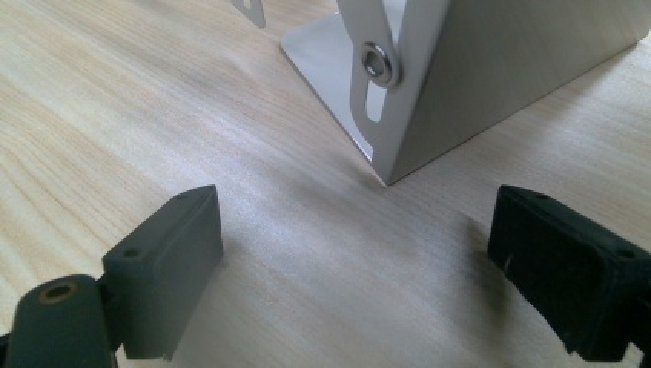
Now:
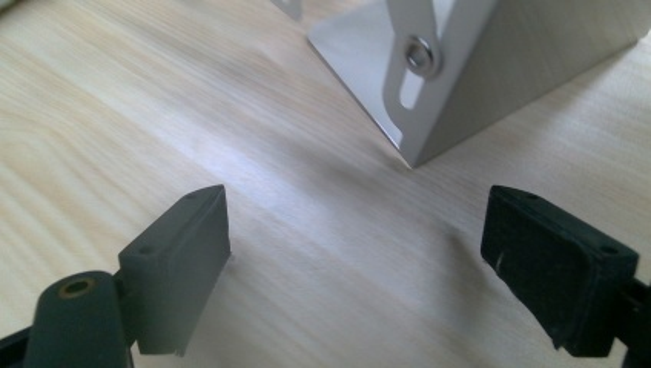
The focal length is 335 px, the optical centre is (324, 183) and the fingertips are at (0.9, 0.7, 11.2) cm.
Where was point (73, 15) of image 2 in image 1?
[38, 25]
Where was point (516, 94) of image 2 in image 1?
[503, 102]
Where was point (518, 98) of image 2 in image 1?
[505, 107]
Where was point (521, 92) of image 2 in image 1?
[508, 100]
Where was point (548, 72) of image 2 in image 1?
[538, 77]
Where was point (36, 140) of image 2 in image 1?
out of view
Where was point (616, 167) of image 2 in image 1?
[614, 182]
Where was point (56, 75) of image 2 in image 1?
[13, 89]
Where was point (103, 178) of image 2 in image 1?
[53, 199]
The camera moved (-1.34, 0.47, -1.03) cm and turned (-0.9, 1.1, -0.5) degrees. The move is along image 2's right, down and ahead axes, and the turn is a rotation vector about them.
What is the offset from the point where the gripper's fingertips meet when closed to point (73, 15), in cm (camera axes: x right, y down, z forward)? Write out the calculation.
In image 1: (38, 25)
Lens distortion: small
Without the rotation = (38, 25) rotated by (0.9, -1.1, 0.5) degrees = (26, 13)
Parallax in x = 26 - 73 = -47 px
Pixels from centre = 26 - 324 = -298 px
Depth = (focal length * move right - pixels from centre * move ahead) / parallax = (335 * (-1.34) - (-298) * (-1.03)) / (-47) = (-448.9 - 306.94) / (-47) = -755.84 / (-47) = 16.1 cm
Right of the camera ~ -12.2 cm
Down from the camera ~ -8.2 cm
Offset = (right, down, depth) - fingertips = (-12.2, -8.2, 16.1) - (0.9, 0.7, 11.2) = (-13.1, -8.9, 4.9) cm
Would the fingertips close on that exact spot? no
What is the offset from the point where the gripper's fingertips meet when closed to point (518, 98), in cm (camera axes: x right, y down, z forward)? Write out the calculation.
In image 1: (505, 107)
Lens distortion: small
Without the rotation = (505, 107) rotated by (0.9, -1.1, 0.5) degrees = (498, 104)
Parallax in x = 498 - 518 = -20 px
Pixels from centre = 498 - 324 = 174 px
Depth = (focal length * move right - pixels from centre * move ahead) / parallax = (335 * (-1.34) - 174 * (-1.03)) / (-20) = (-448.9 - (-179.22)) / (-20) = -269.68 / (-20) = 13.5 cm
Right of the camera = (x - centre x) * depth / focal length = (518 - 324) * 13.5 / 335 = 7.8 cm
Down from the camera = (y - centre y) * depth / focal length = (98 - 183) * 13.5 / 335 = -3.4 cm
Offset = (right, down, depth) - fingertips = (7.8, -3.4, 13.5) - (0.9, 0.7, 11.2) = (6.9, -4.1, 2.3) cm
Would the fingertips close on that exact spot? no
